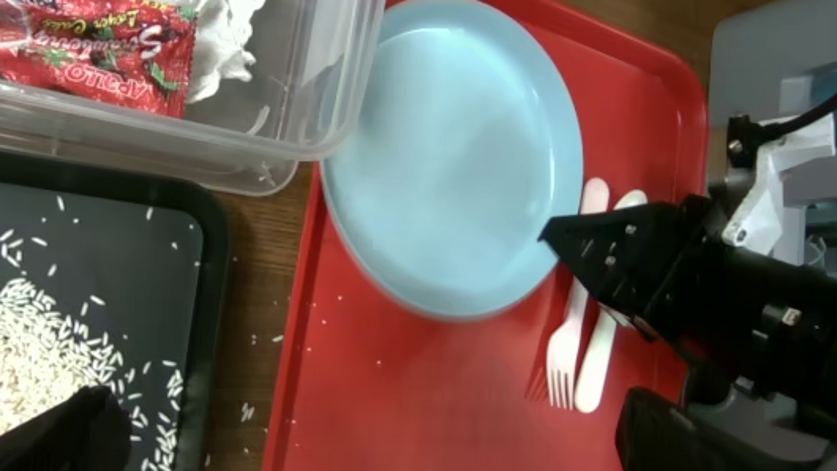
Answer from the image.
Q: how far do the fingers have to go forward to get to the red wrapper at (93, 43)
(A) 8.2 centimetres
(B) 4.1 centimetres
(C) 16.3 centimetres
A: (C) 16.3 centimetres
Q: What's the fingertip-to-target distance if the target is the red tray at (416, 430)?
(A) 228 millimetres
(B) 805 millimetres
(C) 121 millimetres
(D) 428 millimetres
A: (A) 228 millimetres
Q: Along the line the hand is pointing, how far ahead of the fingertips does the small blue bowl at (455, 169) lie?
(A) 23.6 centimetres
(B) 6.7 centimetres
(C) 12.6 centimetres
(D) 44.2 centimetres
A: (A) 23.6 centimetres
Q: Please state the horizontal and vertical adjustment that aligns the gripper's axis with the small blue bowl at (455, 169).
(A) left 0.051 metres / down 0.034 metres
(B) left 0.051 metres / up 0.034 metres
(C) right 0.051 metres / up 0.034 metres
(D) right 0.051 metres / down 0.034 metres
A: (D) right 0.051 metres / down 0.034 metres
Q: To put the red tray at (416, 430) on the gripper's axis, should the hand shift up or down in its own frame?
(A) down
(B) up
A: (A) down
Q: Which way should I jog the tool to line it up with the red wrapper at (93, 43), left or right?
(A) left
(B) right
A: (A) left
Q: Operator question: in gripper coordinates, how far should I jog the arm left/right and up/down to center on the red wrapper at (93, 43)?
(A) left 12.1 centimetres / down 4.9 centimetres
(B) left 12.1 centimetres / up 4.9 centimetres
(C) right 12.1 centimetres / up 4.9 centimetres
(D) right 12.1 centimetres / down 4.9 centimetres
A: (B) left 12.1 centimetres / up 4.9 centimetres
